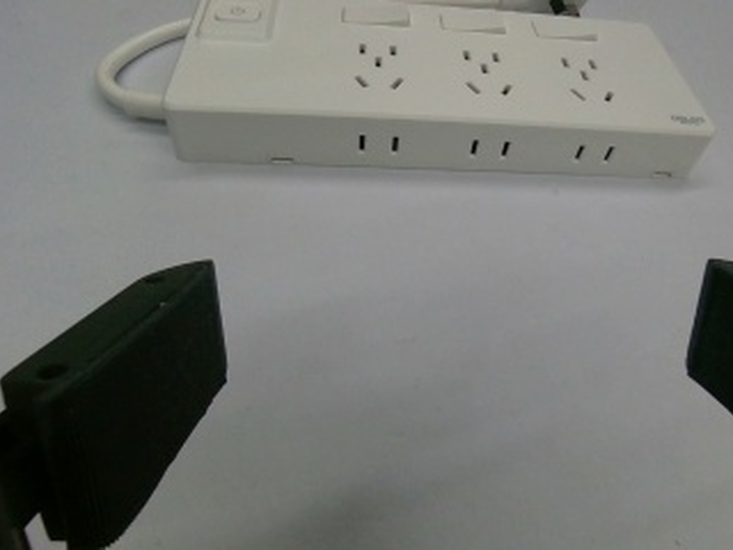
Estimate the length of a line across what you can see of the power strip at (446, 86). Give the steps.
Physical size ~ 21.4 cm
Edges: (173, 76), (693, 95)
Size in the image = sqrt((693 - 173)**2 + (95 - 76)**2) = 520 px
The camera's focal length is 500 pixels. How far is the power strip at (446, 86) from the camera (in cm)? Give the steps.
Depth = focal length * physical size / size in the image = 500 * 21.4 / 520 = 20.6 cm
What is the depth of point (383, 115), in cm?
18.6
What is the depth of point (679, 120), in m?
0.206
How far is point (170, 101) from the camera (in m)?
0.177
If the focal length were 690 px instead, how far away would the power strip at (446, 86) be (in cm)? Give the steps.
Depth = focal length * physical size / size in the image = 690 * 21.4 / 520 = 28.4 cm
